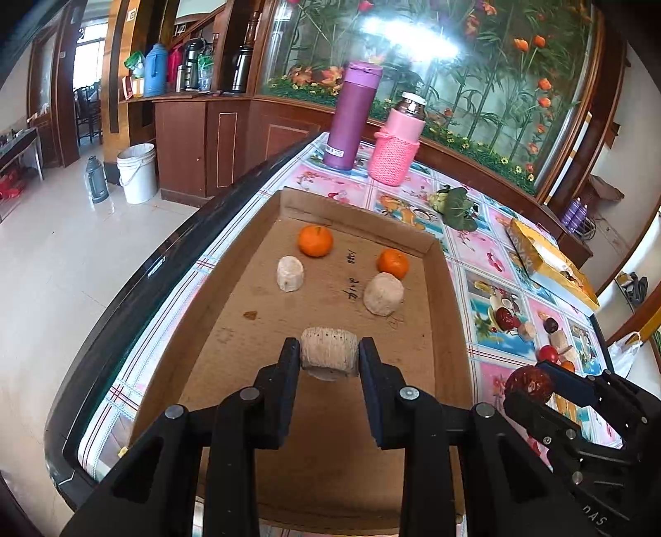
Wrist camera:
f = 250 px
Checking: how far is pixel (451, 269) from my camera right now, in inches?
The camera is 12.6 inches from pixel (451, 269).
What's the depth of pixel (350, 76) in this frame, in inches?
I'd say 13.2 inches.
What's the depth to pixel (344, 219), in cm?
About 30.0 centimetres from the camera.
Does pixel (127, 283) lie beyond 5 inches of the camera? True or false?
true
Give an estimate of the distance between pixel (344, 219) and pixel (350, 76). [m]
The distance is about 0.279 metres.
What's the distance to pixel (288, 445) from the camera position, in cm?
Somewhere near 13.9 centimetres.
